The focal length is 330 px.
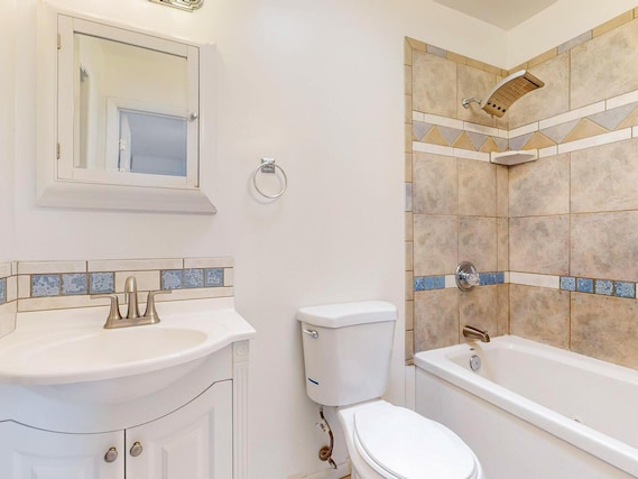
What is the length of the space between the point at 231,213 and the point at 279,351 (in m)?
0.63

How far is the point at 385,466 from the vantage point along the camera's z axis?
1.00 meters

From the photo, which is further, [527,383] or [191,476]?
[527,383]

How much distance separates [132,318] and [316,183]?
0.92 m

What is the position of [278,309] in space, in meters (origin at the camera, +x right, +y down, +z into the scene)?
(-0.18, 0.30, 1.44)

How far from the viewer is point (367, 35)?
1664 mm

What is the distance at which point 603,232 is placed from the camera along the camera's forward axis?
1669 mm

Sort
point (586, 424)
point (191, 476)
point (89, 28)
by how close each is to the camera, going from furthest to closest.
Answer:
point (586, 424)
point (89, 28)
point (191, 476)

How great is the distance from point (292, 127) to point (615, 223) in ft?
5.22

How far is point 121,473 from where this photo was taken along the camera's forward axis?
32.4 inches

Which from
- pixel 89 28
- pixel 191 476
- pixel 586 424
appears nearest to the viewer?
pixel 191 476

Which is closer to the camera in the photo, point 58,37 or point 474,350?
point 58,37

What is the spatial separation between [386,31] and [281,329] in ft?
5.14

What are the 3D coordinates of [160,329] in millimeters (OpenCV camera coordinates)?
(-528, 298, 1088)

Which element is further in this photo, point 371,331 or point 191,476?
point 371,331

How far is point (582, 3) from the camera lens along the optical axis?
1760 millimetres

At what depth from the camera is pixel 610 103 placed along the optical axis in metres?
1.65

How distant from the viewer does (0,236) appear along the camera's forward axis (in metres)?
0.96

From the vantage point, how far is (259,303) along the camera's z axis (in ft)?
4.60

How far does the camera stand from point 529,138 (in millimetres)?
1998

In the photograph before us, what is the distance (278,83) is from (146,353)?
1.18m

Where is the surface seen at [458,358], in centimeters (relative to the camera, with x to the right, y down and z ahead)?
(74, 64, 180)

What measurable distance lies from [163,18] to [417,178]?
134 centimetres
